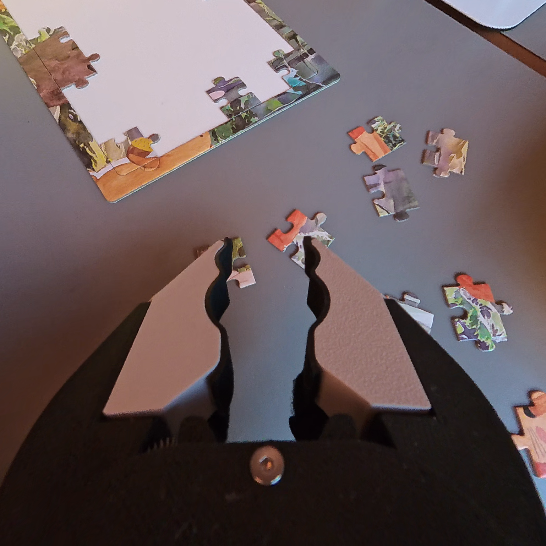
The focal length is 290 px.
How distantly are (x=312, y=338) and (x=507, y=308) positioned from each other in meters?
0.174

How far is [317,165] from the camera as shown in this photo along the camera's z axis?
0.215m

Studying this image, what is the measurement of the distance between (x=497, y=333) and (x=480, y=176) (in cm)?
11.9

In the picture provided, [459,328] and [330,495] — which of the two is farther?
[459,328]

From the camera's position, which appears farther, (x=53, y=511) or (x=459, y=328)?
(x=459, y=328)

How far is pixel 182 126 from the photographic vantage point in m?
0.220

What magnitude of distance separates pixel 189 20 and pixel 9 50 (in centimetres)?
15.4

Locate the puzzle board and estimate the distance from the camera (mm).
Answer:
(160, 47), 244 mm

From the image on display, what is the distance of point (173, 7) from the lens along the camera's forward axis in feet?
0.856

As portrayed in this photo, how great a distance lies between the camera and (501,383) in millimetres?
171

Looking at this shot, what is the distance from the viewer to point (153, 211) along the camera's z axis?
0.197 meters

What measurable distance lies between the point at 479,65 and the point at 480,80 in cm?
1.9

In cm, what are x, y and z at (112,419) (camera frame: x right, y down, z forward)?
(-3.4, 3.1, 6.2)

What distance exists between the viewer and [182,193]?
202mm

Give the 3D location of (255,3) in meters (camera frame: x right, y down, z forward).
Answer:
(-0.017, -0.259, 0.267)

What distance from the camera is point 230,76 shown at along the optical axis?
0.237 metres

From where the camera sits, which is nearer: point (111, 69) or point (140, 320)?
point (140, 320)

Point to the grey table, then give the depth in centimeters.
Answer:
(448, 80), 24.6 centimeters

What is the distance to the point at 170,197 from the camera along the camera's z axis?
0.660ft
